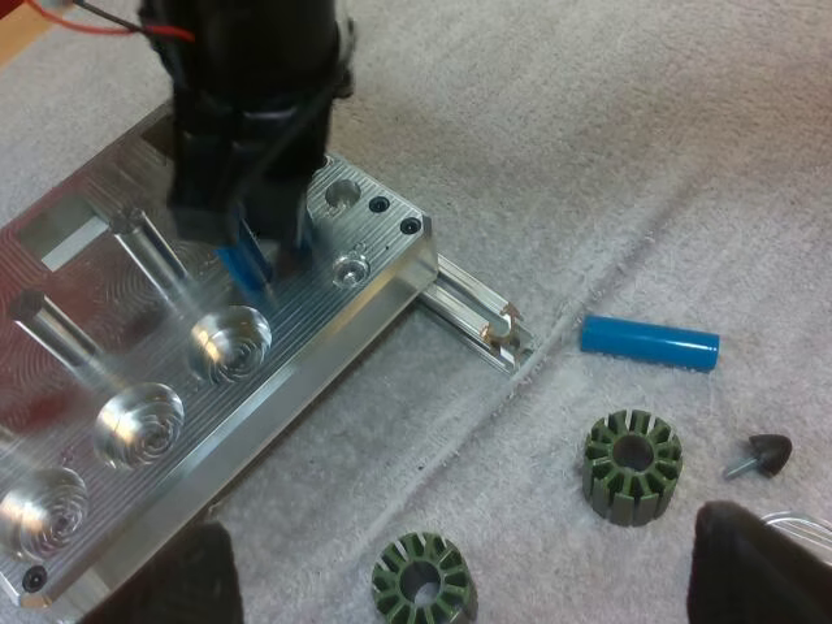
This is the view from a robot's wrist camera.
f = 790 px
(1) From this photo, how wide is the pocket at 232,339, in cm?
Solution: Around 4.0 cm, I'd say.
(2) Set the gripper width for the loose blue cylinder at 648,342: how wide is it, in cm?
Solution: About 1.9 cm.
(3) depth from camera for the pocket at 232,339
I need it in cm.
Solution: Looks like 36.8 cm.
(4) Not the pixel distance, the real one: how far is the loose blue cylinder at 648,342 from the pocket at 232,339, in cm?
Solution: About 19.9 cm apart.
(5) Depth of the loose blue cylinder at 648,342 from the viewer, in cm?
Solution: Estimated at 38.8 cm.
